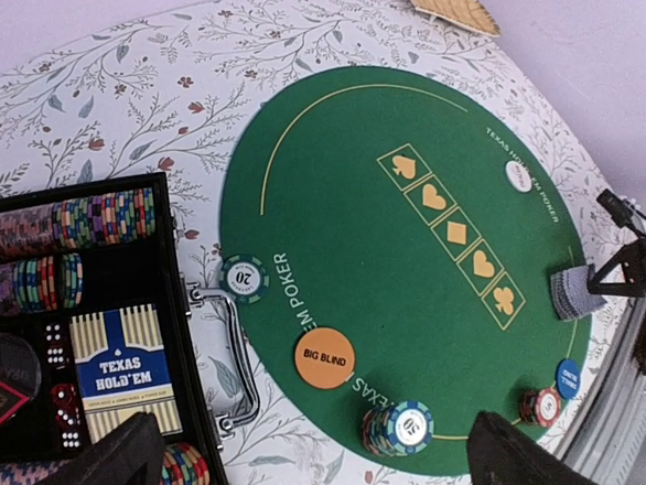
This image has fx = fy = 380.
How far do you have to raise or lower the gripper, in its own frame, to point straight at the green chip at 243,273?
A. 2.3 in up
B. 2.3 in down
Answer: B. 2.3 in down
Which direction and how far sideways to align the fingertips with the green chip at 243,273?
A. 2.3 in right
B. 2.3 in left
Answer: B. 2.3 in left
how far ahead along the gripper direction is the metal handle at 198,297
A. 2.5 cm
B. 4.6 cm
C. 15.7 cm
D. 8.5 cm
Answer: C. 15.7 cm
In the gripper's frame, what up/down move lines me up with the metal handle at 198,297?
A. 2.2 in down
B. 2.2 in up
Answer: A. 2.2 in down
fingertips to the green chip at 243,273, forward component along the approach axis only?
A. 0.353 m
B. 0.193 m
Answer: B. 0.193 m
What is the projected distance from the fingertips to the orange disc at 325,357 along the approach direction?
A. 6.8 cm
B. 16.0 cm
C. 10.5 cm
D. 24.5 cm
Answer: B. 16.0 cm
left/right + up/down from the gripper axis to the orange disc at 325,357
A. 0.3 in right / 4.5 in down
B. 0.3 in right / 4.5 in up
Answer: A. 0.3 in right / 4.5 in down
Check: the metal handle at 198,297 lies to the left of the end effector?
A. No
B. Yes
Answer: B. Yes
